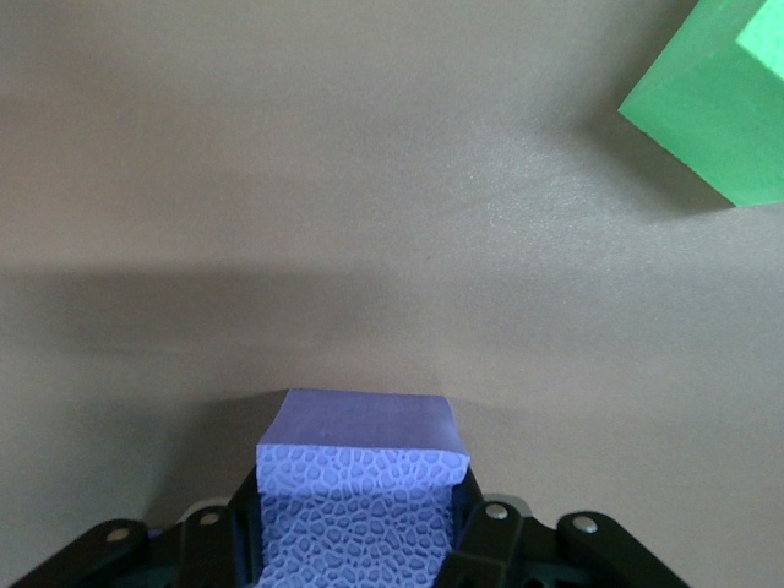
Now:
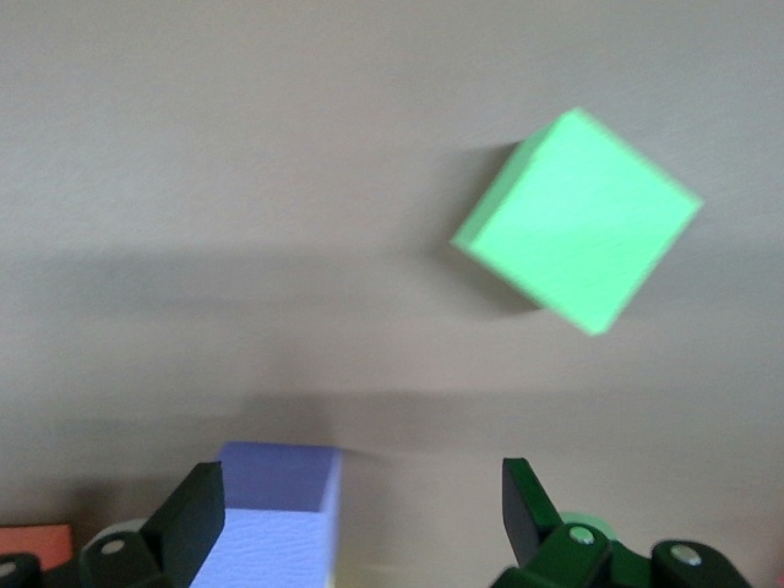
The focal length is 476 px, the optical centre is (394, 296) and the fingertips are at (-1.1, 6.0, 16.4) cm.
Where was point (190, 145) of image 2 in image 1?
out of view
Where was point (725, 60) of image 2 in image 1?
out of view
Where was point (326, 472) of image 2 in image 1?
[442, 415]
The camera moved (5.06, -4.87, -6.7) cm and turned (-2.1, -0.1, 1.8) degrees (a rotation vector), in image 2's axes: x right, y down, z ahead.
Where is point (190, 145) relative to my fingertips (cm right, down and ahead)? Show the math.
Same point in image 1: out of view, so can't triangulate
Estimated depth ≈ 22.7 cm
Right of the camera = (x − centre x) × depth / focal length = (190 − 394) × 22.7 / 476 = -9.7 cm
Down from the camera = (y − centre y) × depth / focal length = (145 − 296) × 22.7 / 476 = -7.2 cm
From the fingertips = (right, down, depth) − fingertips = (-9.7, -7.2, 22.7) − (-1.1, 6.0, 16.4) = (-8.6, -13.2, 6.3) cm
Between the fingers? no
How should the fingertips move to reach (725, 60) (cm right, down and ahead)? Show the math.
Same point in image 1: out of view, so can't triangulate
Estimated depth ≈ 22.5 cm
Right of the camera ≈ 15.9 cm
Down from the camera ≈ -11.3 cm
From the fingertips = (right, down, depth) − fingertips = (15.9, -11.3, 22.5) − (-1.1, 6.0, 16.4) = (17.0, -17.3, 6.1) cm
Between the fingers? no
